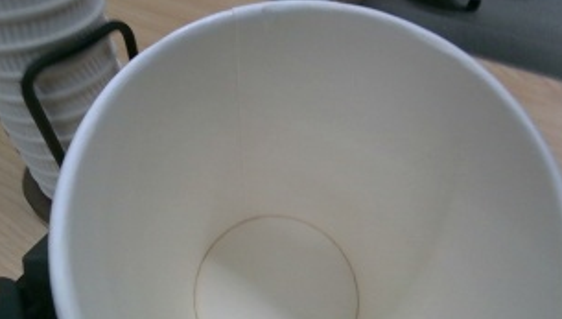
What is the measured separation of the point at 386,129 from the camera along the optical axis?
0.09m

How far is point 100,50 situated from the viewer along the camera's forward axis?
0.21 metres

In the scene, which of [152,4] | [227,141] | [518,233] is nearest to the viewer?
[518,233]

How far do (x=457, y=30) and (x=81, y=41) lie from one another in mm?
1752

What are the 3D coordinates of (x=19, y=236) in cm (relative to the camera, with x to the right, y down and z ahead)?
(-17.9, 5.3, 25.9)

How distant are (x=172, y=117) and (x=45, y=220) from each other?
0.779 ft

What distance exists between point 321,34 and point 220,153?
36mm

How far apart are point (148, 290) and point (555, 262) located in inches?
2.79

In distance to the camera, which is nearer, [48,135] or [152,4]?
[48,135]

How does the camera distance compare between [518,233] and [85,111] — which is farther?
[85,111]

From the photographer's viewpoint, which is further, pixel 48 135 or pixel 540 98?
pixel 540 98

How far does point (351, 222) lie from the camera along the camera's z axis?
0.11 metres

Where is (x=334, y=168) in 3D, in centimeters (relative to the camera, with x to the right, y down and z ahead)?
(1.3, 0.2, 10.1)

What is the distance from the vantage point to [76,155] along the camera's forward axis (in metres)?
0.06

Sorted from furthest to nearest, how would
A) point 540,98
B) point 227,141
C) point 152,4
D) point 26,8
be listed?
point 152,4
point 540,98
point 26,8
point 227,141

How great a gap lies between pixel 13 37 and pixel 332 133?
6.51 inches

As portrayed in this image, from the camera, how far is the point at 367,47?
0.08 meters

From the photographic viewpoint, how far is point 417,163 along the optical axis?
0.286 ft

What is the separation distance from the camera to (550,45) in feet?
5.33

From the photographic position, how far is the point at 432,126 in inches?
3.25

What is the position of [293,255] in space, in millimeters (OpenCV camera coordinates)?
(4, 29, 121)

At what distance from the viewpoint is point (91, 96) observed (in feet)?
0.71

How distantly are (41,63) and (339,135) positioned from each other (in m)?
0.16
